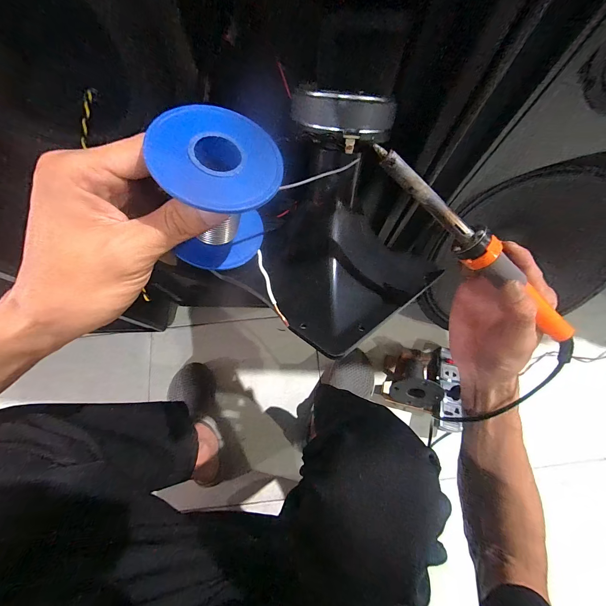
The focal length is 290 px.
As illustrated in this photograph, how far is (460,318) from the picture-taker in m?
0.29

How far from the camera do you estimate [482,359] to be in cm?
26.4

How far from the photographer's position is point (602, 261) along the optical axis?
518 mm

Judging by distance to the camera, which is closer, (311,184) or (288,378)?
(311,184)

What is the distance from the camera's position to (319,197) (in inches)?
9.84

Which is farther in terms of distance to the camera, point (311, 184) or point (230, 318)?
point (230, 318)

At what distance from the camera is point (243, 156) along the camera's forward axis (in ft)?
0.48

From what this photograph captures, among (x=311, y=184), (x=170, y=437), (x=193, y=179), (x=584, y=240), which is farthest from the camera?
(x=584, y=240)

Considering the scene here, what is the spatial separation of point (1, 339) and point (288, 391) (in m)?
0.58

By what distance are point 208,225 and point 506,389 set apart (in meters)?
0.30

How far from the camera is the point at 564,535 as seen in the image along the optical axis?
0.77 metres

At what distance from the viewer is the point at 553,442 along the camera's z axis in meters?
0.82

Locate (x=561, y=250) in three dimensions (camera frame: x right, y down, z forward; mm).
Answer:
(485, -99, 542)

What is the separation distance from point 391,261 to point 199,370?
52.8cm

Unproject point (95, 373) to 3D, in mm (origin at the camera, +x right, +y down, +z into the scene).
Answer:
(-506, 171, 705)

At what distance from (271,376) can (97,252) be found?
0.59 m

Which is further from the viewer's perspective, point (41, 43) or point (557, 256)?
point (557, 256)

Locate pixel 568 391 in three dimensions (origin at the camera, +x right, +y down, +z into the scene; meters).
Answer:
(0.723, 0.241, 0.789)

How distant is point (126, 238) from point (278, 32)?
0.35 metres

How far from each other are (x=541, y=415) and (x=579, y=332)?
0.867 feet

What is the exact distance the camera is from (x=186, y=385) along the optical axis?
0.64m

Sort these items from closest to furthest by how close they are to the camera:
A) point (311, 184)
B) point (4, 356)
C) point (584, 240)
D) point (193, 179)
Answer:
point (193, 179), point (4, 356), point (311, 184), point (584, 240)

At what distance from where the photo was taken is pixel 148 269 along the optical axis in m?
0.15
